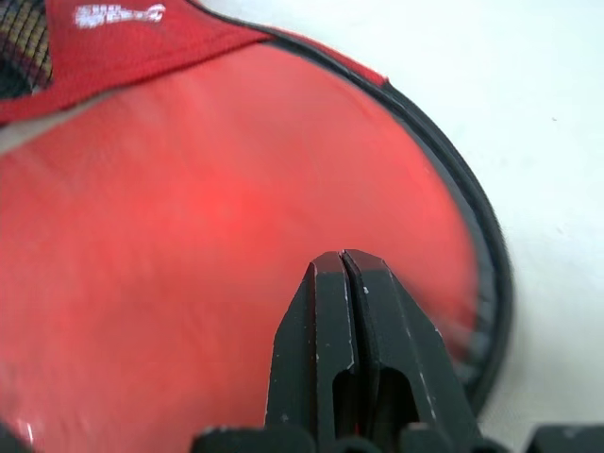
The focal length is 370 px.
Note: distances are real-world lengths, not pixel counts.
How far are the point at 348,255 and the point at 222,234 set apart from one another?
0.042 meters

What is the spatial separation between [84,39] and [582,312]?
18.7 centimetres

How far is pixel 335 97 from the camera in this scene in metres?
0.131

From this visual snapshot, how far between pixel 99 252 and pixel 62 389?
3.7cm

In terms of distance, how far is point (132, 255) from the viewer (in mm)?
107

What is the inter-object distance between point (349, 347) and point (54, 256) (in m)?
0.092

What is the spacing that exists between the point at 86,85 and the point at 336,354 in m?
0.127

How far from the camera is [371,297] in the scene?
0.070 metres

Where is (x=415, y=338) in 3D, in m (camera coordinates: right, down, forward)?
(0.020, 0.019, 0.065)

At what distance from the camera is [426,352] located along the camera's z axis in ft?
0.208

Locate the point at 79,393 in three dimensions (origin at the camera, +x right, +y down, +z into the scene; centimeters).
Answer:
(-5.4, 4.1, 9.1)

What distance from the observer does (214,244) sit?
0.356 ft

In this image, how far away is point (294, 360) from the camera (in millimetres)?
62

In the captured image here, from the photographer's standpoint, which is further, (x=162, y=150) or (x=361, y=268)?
(x=162, y=150)

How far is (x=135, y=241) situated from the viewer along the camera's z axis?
4.31 inches

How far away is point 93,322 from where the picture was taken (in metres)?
0.099

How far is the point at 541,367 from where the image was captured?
9.8 centimetres

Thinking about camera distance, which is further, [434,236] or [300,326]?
[434,236]

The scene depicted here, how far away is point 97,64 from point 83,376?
105mm

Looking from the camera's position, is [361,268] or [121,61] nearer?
[361,268]

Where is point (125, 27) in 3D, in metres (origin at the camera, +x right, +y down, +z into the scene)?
(-0.065, -0.075, 0.140)
